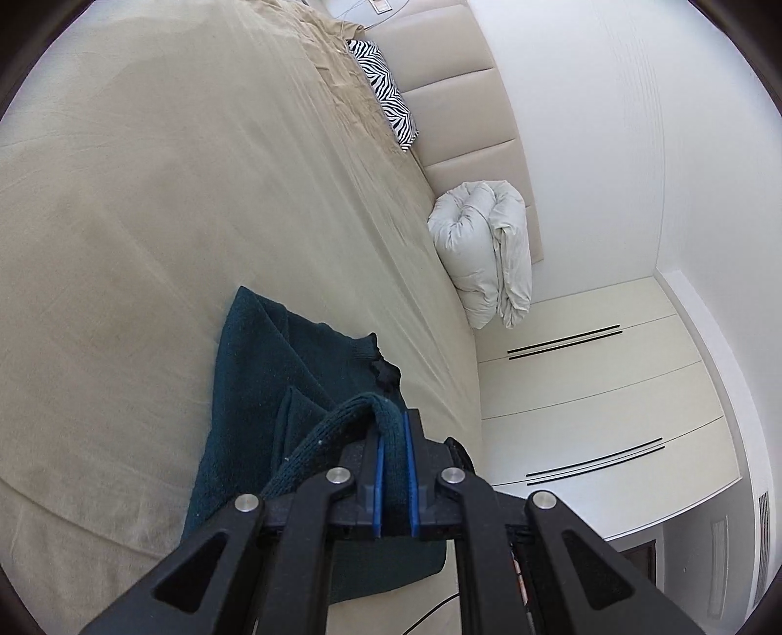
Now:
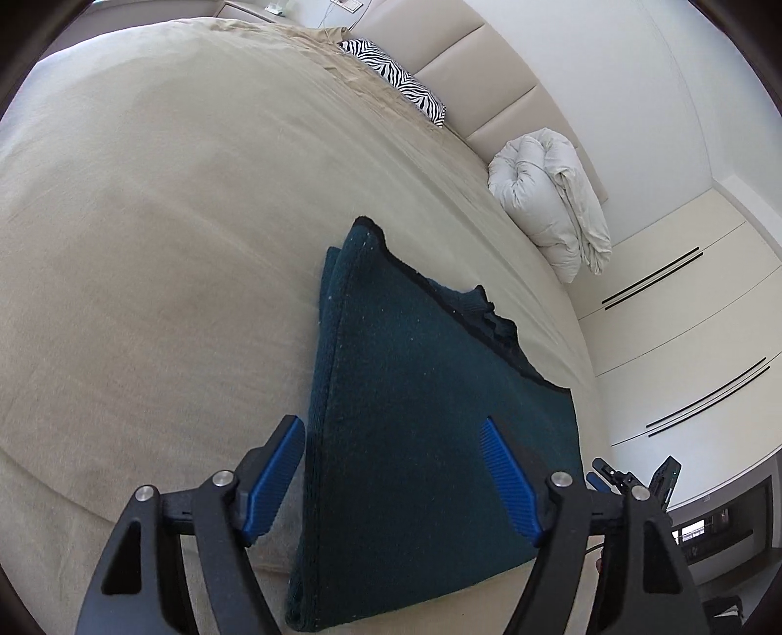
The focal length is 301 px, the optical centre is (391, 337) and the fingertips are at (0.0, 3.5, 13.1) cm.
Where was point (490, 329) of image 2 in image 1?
[373, 376]
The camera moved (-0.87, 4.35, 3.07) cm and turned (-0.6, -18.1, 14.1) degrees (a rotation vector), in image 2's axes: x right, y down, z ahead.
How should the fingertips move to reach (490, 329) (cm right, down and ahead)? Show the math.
Match in image 1: (373, 376)
Lens distortion: small
Without the rotation = (373, 376) rotated by (0.6, 18.1, -14.1) degrees = (479, 365)
Parallax in y = 365 − 329 = 36 px
Pixels from centre = 365 − 337 = 28 px
Depth = (focal length × move down − pixels from centre × move ahead) ÷ parallax = (301 × 4.35 − 28 × 3.07) ÷ 36 = (1309.35 − 85.96) ÷ 36 = 1223.39 ÷ 36 = 34.0 cm
Right of the camera ≈ 11.7 cm
Down from the camera ≈ -0.9 cm
Offset = (right, down, depth) − fingertips = (11.7, -0.9, 34.0) − (0.0, 3.5, 13.1) = (11.7, -4.4, 20.9) cm
Would closing now pinch that exact spot? no
